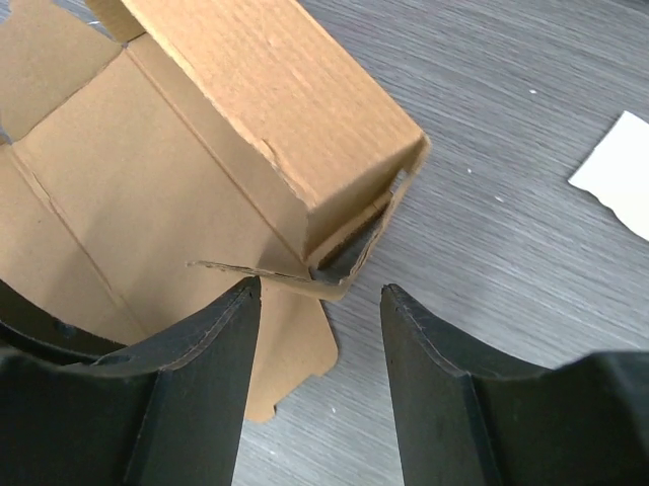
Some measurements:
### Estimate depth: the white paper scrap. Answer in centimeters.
20.1

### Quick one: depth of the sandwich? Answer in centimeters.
Can't see any sandwich.

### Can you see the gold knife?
No.

